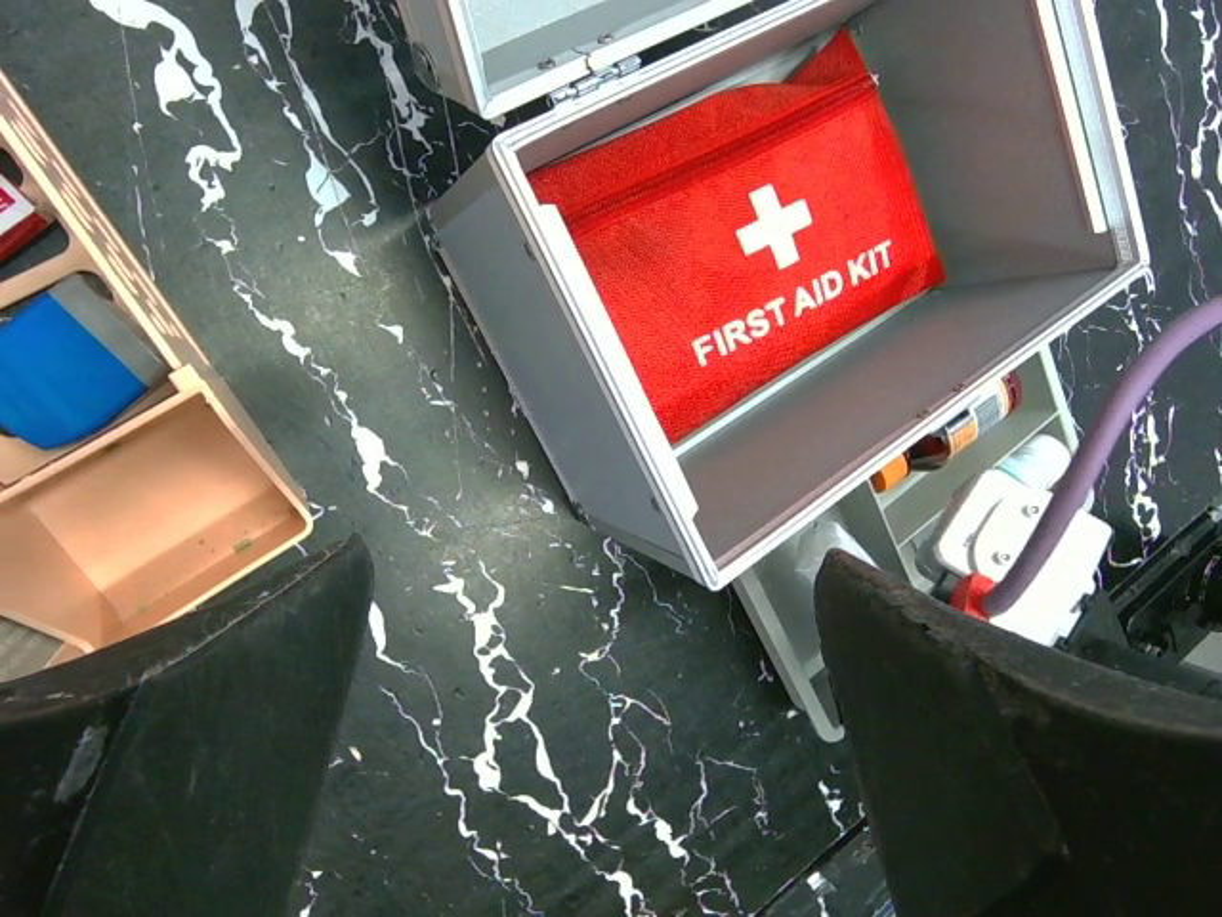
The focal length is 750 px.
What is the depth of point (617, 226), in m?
0.324
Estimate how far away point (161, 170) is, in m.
0.277
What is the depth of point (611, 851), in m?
0.391
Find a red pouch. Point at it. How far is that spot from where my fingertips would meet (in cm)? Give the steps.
Where the fingertips would meet: at (587, 558), depth ~ 14.9 cm
Red pouch: at (749, 228), depth ~ 33.6 cm
Forward = object depth - fingertip depth = 33.6 - 14.9 = 18.7 cm
Right of the fingertips ~ 7.0 cm
Down from the fingertips ~ -12.4 cm
Total distance = sqrt(forward**2 + right**2 + down**2) = sqrt(18.7**2 + 7.0**2 + (-12.4)**2) = 23.5 cm
